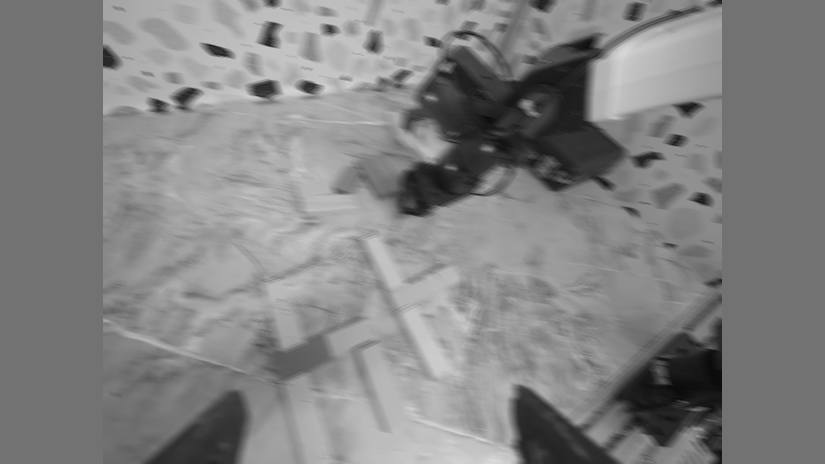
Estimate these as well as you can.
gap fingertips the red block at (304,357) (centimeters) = 24.8
